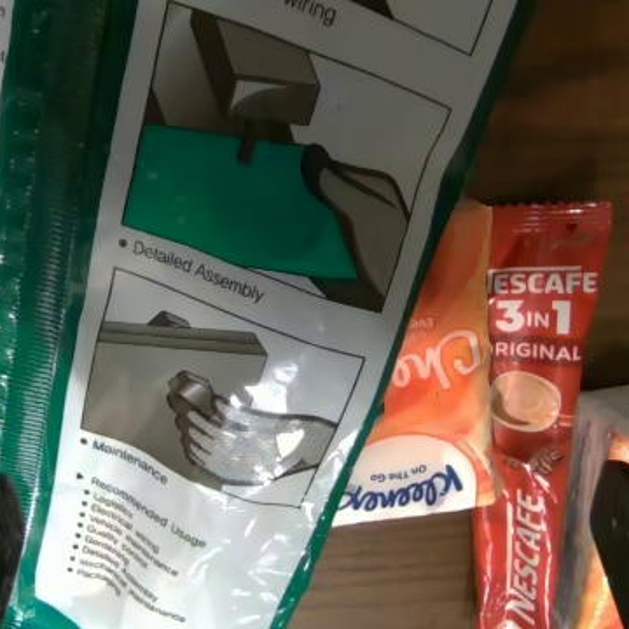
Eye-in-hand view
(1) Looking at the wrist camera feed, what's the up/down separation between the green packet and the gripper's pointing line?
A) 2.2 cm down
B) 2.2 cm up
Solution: B) 2.2 cm up
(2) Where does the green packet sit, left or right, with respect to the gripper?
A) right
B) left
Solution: B) left
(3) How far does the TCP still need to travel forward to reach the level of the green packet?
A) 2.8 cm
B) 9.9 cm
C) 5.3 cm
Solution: A) 2.8 cm
